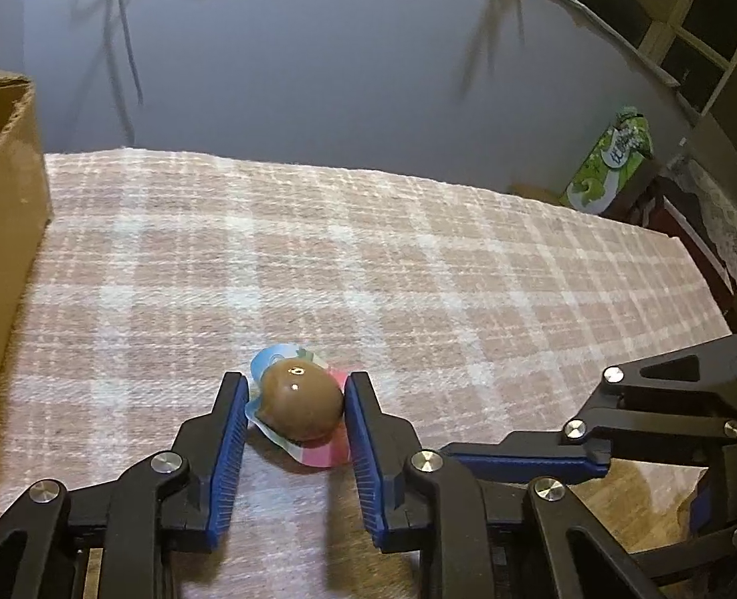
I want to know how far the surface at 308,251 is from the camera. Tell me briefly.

Maybe 177 mm.

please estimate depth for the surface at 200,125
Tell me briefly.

551 mm.

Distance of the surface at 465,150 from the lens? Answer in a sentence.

I'd say 760 mm.

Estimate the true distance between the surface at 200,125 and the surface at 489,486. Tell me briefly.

Approximately 627 mm.

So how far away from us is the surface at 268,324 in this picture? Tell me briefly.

Somewhere near 149 mm.

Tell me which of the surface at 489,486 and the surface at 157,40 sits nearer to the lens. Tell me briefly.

Closer: the surface at 489,486

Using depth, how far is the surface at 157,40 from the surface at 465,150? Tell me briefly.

584 mm

